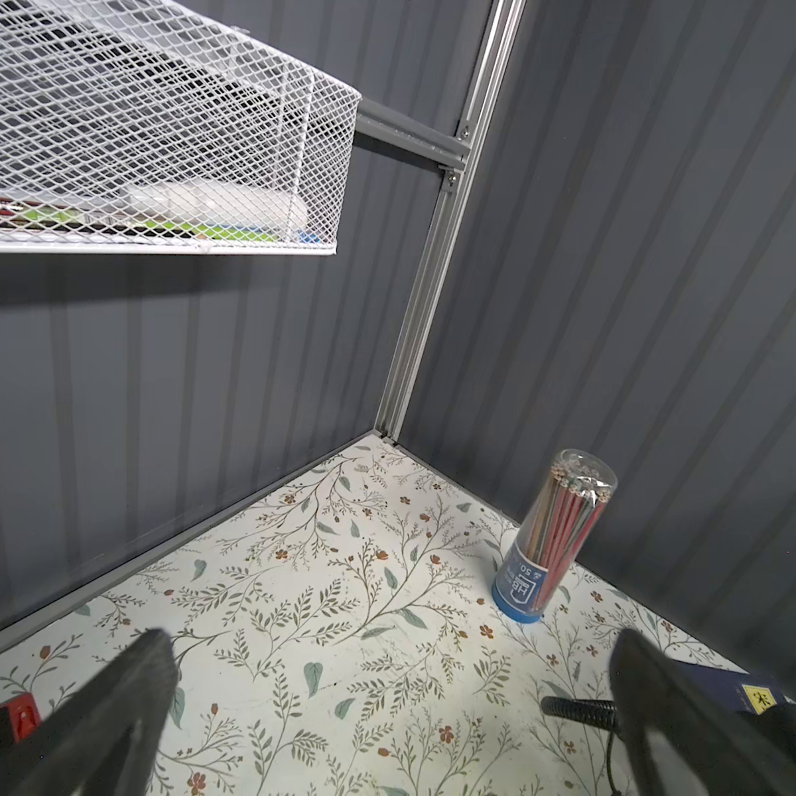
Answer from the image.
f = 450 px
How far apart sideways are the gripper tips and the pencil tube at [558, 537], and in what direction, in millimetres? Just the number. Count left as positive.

-187

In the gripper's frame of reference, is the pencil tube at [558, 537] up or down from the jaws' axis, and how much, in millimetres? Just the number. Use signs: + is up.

-263

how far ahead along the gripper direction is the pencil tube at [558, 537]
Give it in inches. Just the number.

12.2

